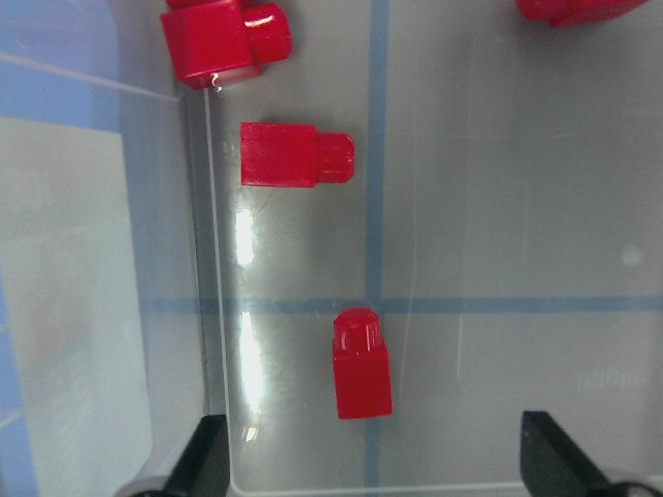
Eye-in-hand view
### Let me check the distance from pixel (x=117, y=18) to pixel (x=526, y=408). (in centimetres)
30.7

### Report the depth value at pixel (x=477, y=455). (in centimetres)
30.8

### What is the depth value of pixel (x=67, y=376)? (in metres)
0.166

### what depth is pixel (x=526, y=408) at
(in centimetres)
30.3

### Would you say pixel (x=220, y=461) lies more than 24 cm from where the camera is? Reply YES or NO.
NO

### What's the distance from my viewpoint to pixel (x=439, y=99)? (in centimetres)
26.6

